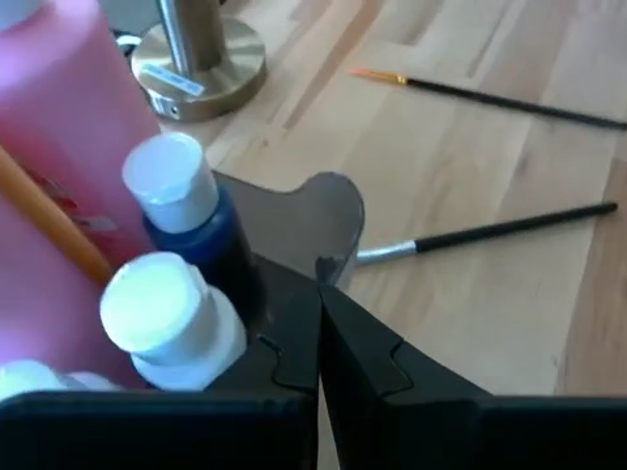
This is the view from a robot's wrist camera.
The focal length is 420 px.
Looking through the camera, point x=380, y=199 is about 243 mm away.
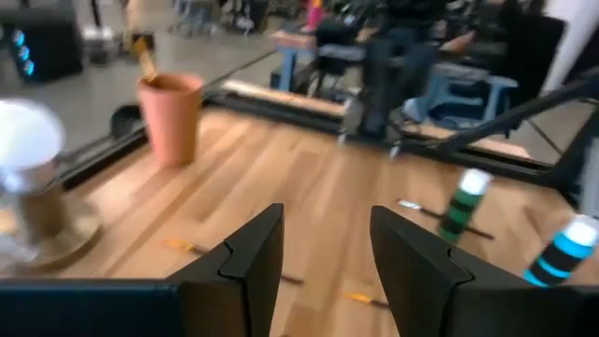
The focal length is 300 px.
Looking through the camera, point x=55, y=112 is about 2325 mm away.
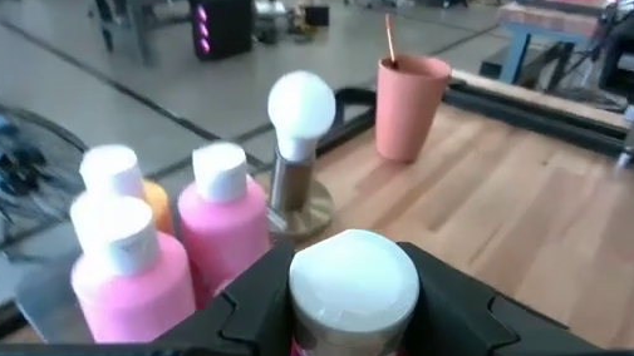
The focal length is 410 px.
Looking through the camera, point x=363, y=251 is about 89 mm away.
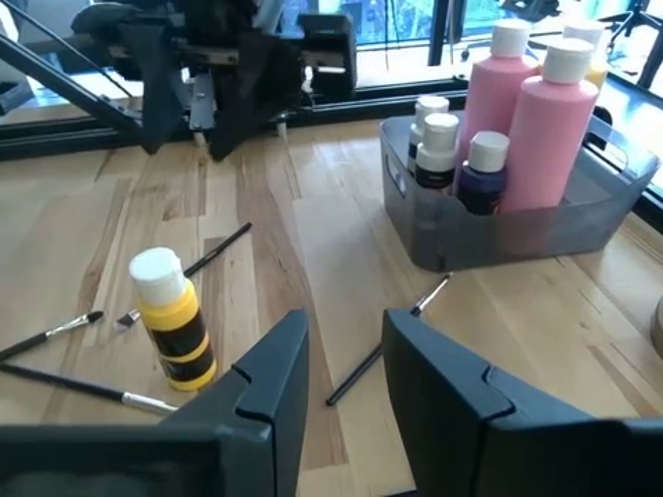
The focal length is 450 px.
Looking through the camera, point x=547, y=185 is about 345 mm away.
